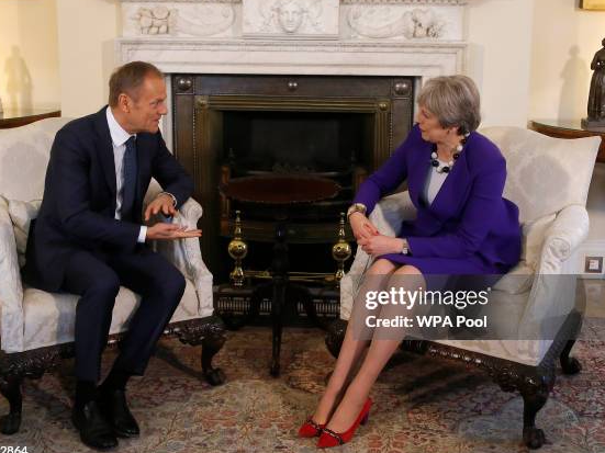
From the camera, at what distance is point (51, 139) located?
3292 mm

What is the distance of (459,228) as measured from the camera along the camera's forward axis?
286 centimetres

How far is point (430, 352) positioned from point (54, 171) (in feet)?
4.56

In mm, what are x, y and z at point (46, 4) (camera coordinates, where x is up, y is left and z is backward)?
(1146, 1321, -4447)

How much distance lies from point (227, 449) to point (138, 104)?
115 centimetres

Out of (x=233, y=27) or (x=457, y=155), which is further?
(x=233, y=27)

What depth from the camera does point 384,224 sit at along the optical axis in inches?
125

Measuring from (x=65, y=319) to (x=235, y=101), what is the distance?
70.4 inches

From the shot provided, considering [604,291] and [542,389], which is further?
[604,291]

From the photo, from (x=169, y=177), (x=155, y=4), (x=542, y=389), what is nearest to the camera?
(x=542, y=389)

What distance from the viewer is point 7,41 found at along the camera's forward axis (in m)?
4.51

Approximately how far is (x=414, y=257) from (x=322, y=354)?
87 centimetres

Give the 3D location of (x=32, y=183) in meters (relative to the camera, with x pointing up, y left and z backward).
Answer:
(0.16, 1.00, -3.19)

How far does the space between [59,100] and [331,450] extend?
2.67 meters

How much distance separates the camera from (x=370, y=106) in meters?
4.23

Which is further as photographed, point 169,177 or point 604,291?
point 604,291

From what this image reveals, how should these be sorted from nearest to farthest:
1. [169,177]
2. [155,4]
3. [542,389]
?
[542,389], [169,177], [155,4]

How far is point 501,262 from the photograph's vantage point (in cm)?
292

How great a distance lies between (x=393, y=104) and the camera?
13.9 feet

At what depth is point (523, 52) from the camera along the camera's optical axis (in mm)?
4073

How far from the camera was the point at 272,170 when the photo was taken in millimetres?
4347

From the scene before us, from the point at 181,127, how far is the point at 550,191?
6.33 ft

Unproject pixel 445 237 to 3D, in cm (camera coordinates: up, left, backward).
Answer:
(-4, -47, -286)
